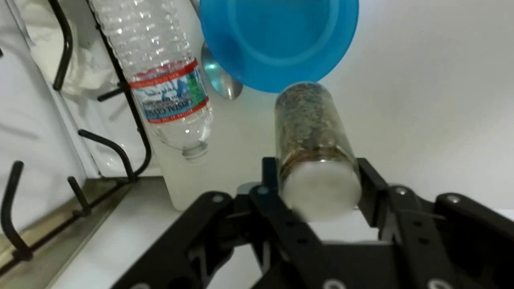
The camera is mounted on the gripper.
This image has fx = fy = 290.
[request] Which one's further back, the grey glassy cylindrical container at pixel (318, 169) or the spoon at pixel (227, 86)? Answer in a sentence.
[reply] The spoon is the farther one.
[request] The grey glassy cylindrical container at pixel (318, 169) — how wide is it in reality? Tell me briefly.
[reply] Approximately 3.7 cm.
